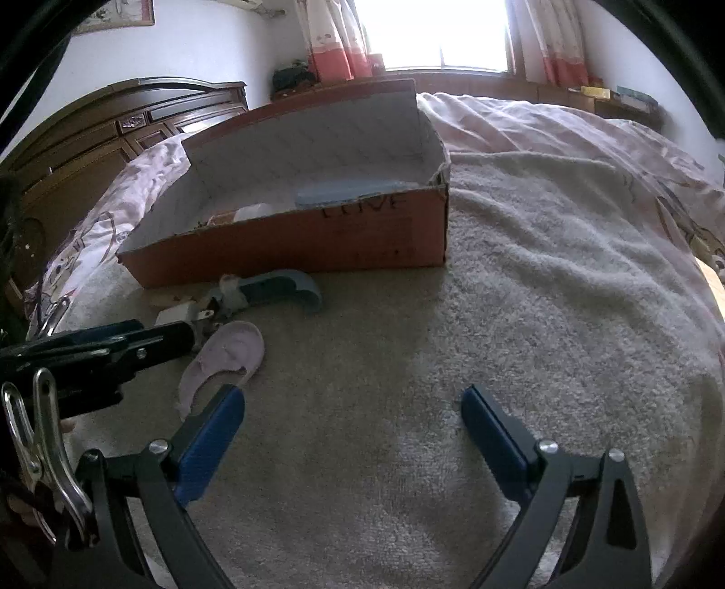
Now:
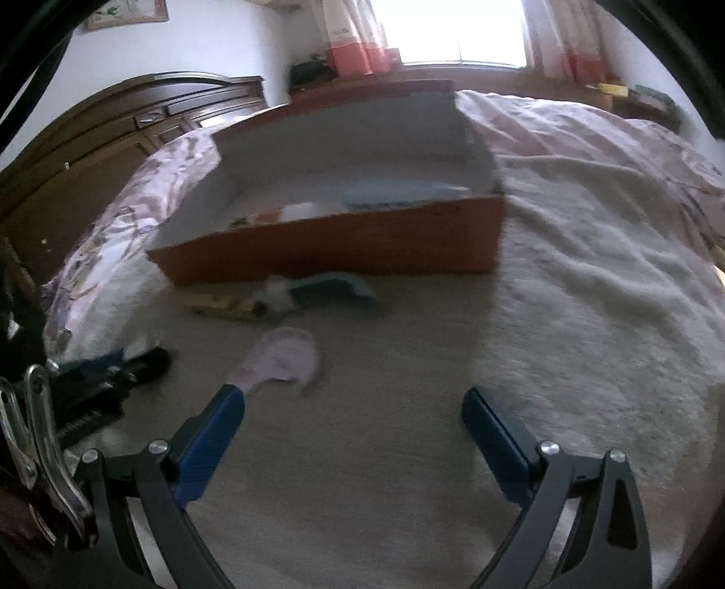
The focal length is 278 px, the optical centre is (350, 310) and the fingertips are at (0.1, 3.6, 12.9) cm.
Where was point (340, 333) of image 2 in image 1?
[286, 328]
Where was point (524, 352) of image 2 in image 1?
[471, 346]
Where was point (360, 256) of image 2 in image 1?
[307, 254]
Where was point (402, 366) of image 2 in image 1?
[343, 360]
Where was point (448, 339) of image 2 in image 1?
[390, 333]
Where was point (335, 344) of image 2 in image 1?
[282, 338]
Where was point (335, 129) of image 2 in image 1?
[299, 133]
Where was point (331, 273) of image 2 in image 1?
[279, 271]
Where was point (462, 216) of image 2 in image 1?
[405, 209]
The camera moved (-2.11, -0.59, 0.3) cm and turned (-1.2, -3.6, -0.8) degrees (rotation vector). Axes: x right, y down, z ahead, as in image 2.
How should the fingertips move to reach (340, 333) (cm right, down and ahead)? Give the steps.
In image 1: (286, 328)
Lens distortion: small
With the camera's turn undone = (286, 328) rotated by (1.2, 3.6, 0.8) degrees = (304, 321)
Disparity in x = 304 - 340 = -36 px
Pixels from centre = 304 - 350 = -46 px
Depth = (focal length · move right - pixels from centre · move ahead) / disparity = (278 · (-2.11) - (-46) · 0.3) / (-36) = (-586.58 - (-13.8)) / (-36) = -572.78 / (-36) = 15.9 cm
Right of the camera = (x - centre x) · depth / focal length = (340 - 350) · 15.9 / 278 = -0.6 cm
Down from the camera = (y - centre y) · depth / focal length = (333 - 310) · 15.9 / 278 = 1.3 cm
From the fingertips = (right, down, depth) - fingertips = (-0.6, 1.3, 15.9) - (0.1, 3.6, 12.9) = (-0.7, -2.3, 3.0) cm
Would closing now pinch that exact spot? no
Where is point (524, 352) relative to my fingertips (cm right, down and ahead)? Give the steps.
In image 1: (471, 346)
Lens distortion: too large to triangulate
Depth by eye ≈ 11.7 cm
Right of the camera ≈ 8.6 cm
Down from the camera ≈ 2.1 cm
From the fingertips = (right, down, depth) - fingertips = (8.6, 2.1, 11.7) - (0.1, 3.6, 12.9) = (8.5, -1.5, -1.2) cm
Would closing now pinch that exact spot? no
